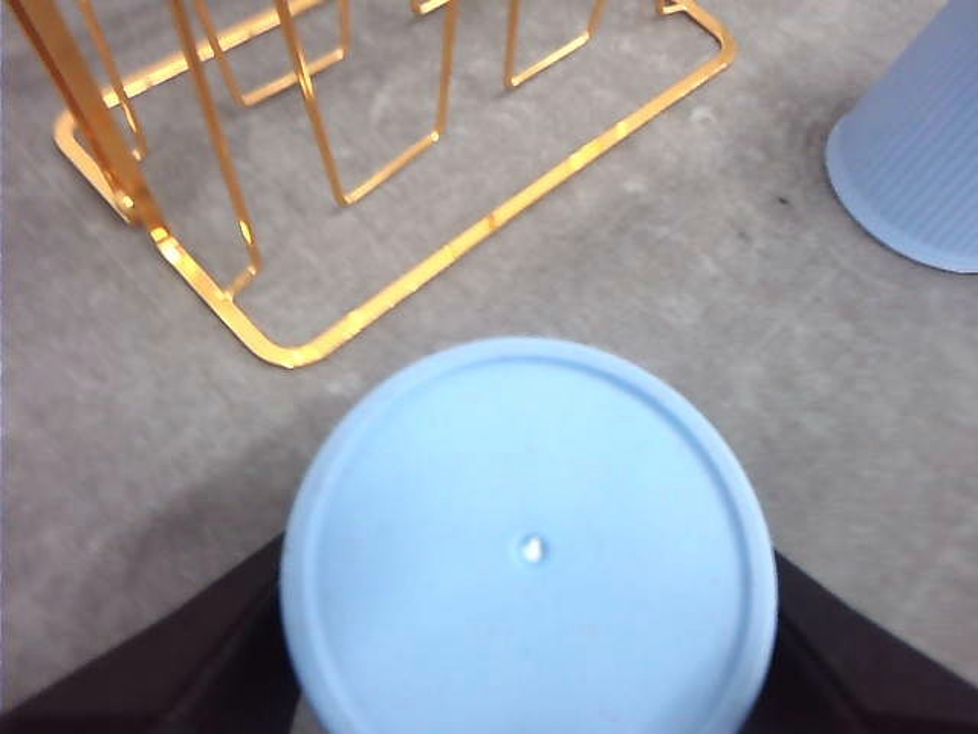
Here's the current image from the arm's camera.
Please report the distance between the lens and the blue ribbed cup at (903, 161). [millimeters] 234
